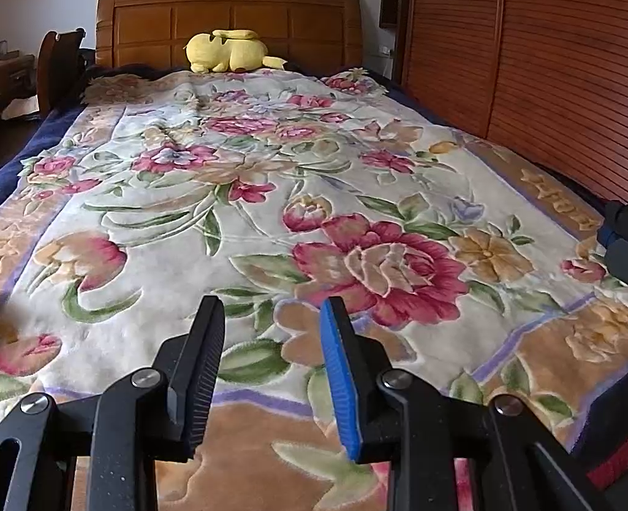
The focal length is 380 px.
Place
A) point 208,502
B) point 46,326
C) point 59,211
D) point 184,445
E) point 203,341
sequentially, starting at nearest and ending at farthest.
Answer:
point 184,445
point 203,341
point 208,502
point 46,326
point 59,211

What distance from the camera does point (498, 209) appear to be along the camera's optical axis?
0.711 metres

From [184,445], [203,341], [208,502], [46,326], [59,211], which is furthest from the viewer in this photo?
[59,211]

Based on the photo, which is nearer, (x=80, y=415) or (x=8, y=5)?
(x=80, y=415)

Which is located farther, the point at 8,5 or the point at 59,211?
the point at 8,5

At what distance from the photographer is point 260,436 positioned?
30.1 cm

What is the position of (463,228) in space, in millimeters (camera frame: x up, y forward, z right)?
(44, 657, 276)

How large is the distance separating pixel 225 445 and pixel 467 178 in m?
0.744

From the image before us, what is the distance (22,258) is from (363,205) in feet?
1.942

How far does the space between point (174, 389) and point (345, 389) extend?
3.8cm

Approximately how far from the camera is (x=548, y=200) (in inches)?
27.50

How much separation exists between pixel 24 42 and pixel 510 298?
2272mm

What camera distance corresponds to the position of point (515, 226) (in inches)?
26.12

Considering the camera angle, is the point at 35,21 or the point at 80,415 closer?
the point at 80,415

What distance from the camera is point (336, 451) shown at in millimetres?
296

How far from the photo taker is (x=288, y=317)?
1.452ft

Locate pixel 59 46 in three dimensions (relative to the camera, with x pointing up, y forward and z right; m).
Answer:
(0.712, 0.939, -0.874)

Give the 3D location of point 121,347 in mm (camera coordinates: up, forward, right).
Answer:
(-105, 364, -205)

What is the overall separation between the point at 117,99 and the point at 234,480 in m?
1.398

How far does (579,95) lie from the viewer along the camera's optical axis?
747 mm

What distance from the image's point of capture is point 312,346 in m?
0.408

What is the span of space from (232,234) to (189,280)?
0.127 metres

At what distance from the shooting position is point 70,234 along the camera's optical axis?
0.518 m
